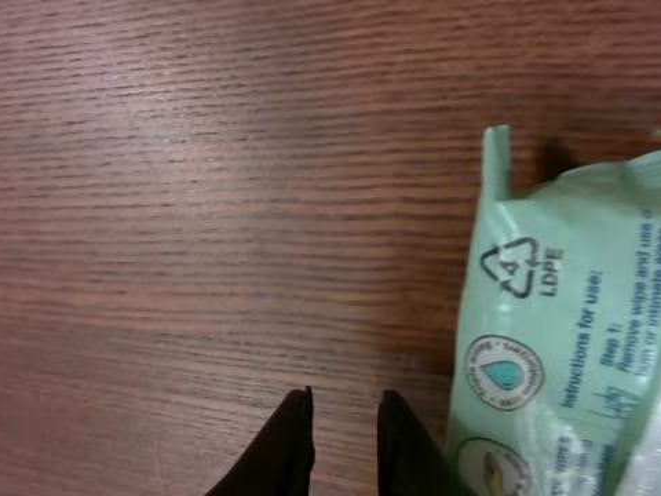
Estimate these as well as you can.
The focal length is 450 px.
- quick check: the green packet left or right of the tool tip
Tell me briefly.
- Right, that's it.
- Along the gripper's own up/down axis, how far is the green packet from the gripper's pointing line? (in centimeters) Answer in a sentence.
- Go 2.7 cm up.
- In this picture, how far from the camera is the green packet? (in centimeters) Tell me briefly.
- Around 6.1 cm.
